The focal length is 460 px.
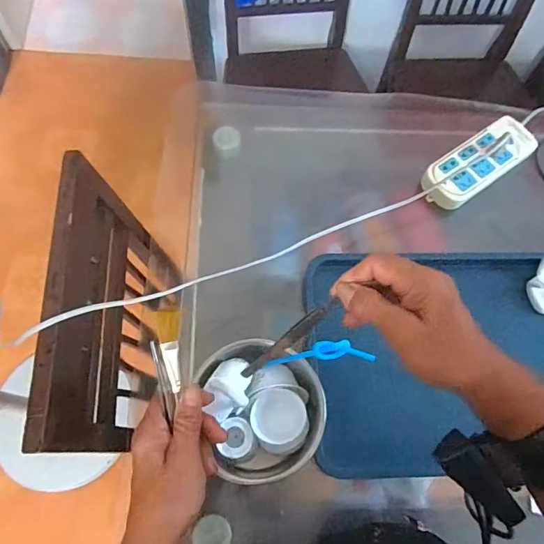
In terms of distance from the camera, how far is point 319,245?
2.619ft

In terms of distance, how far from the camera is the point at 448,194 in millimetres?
697

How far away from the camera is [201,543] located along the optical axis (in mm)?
552

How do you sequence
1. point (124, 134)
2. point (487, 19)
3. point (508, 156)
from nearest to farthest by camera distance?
point (508, 156) < point (487, 19) < point (124, 134)

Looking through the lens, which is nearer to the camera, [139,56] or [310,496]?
[310,496]

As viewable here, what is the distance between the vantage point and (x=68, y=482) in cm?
122.2

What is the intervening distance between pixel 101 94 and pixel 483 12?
138.2 cm

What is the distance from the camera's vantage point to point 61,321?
467mm

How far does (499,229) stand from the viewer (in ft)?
2.503

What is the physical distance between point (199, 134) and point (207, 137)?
14mm

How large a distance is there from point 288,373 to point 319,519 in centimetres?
30.0

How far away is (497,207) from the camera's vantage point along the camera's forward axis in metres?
0.756

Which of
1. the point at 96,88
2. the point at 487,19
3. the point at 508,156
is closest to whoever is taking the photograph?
the point at 508,156

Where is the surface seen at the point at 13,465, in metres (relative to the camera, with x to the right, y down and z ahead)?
(-0.671, 0.502, 1.195)

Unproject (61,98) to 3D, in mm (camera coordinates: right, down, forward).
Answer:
(-804, -663, 1761)

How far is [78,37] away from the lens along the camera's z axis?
1917 mm

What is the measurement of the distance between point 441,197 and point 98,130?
4.603 ft

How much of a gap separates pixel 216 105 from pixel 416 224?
39.3 cm

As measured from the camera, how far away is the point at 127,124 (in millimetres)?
1697

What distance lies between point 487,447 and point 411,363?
0.084m

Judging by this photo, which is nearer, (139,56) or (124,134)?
(124,134)

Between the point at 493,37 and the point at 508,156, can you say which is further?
the point at 493,37

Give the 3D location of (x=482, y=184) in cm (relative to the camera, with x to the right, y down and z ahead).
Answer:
(32.7, -13.6, 71.5)
